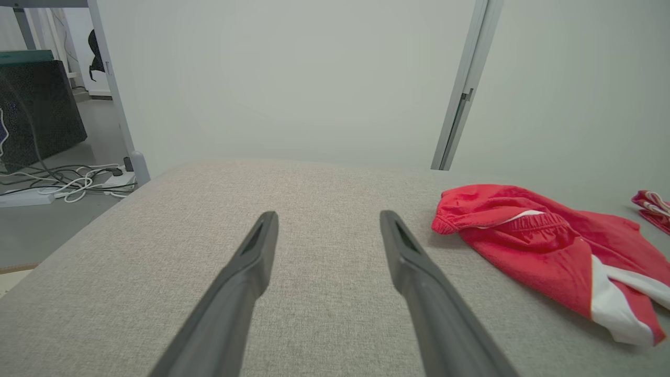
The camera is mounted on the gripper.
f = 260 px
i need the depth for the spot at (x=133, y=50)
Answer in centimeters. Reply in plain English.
In camera coordinates, the spot at (x=133, y=50) has a depth of 69.1 cm.
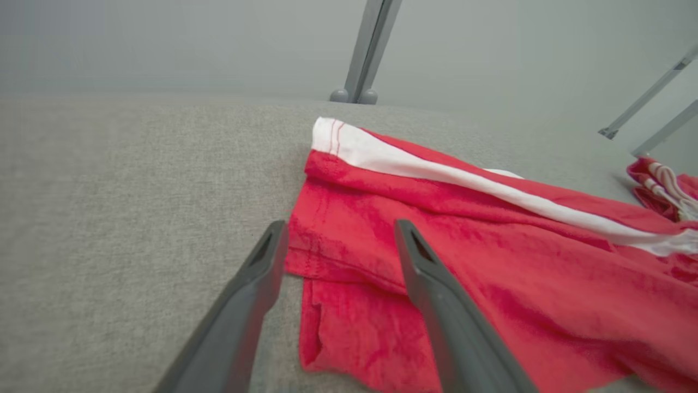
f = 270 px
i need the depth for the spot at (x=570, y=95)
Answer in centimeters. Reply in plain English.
In camera coordinates, the spot at (x=570, y=95) has a depth of 79.6 cm.
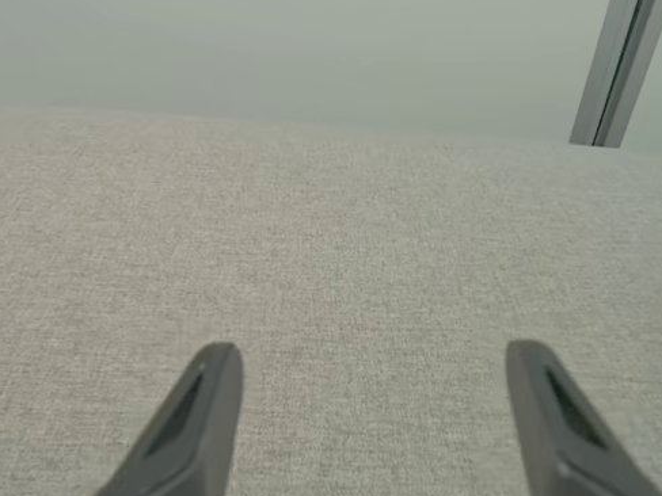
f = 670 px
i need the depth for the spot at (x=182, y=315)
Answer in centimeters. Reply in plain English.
In camera coordinates, the spot at (x=182, y=315) has a depth of 25.8 cm.
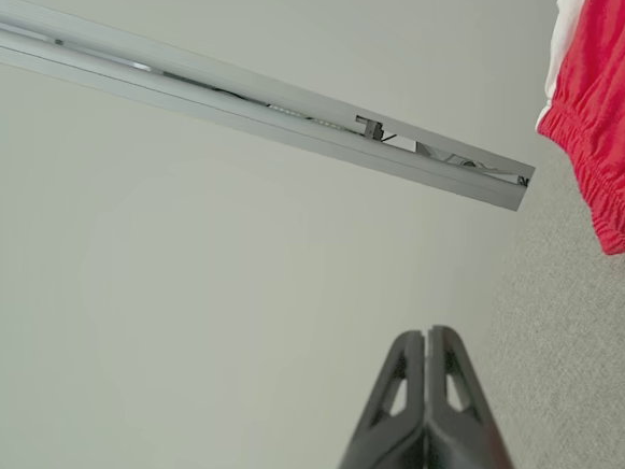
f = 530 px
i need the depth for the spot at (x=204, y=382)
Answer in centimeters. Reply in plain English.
In camera coordinates, the spot at (x=204, y=382) has a depth of 87.6 cm.
